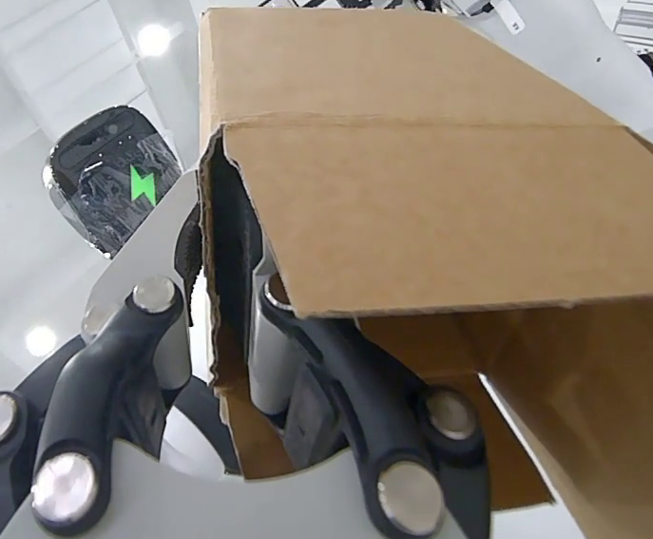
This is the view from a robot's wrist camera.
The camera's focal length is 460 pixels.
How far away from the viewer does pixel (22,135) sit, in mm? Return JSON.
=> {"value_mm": 2798}
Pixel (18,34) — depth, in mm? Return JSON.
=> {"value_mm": 2359}
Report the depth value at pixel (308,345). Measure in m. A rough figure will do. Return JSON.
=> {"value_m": 0.08}
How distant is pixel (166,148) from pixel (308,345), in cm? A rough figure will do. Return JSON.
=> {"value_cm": 50}
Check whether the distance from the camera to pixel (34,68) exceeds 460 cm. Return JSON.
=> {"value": false}
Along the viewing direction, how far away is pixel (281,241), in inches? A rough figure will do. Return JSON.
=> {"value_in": 3}
